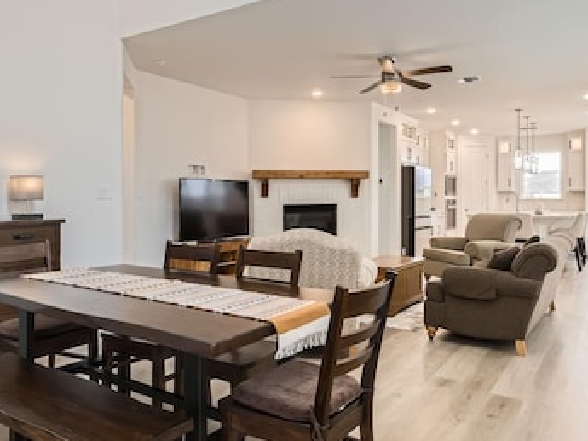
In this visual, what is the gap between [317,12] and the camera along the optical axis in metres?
4.05

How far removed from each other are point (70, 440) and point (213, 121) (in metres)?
5.85

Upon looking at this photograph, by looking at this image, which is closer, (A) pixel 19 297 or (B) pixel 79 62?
(A) pixel 19 297

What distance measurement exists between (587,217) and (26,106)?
32.1ft

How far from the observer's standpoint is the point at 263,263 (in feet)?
9.28

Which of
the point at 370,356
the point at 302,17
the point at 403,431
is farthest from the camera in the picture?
the point at 302,17

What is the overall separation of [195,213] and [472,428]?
14.4 feet

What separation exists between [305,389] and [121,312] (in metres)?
0.77

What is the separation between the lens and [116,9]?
4.74m

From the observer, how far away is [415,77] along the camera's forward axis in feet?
20.2

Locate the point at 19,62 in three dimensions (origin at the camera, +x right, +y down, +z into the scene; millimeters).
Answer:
(-2214, -1281, 4048)

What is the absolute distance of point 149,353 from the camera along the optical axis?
2.61m

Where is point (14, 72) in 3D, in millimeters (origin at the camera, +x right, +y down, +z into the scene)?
(-2239, -1190, 4022)

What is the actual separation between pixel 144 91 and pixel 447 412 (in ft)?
15.9

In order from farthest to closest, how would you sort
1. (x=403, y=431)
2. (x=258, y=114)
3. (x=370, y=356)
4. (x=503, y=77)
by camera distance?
(x=258, y=114), (x=503, y=77), (x=403, y=431), (x=370, y=356)

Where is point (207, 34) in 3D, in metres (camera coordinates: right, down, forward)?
(-0.80, -1.71, 4.63)

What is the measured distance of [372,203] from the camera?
808 cm

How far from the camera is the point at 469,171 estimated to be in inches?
485

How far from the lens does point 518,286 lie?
4.11 m

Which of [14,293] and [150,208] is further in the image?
[150,208]

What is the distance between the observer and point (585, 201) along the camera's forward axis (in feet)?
36.5

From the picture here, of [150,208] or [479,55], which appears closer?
[479,55]

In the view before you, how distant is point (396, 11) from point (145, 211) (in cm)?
369
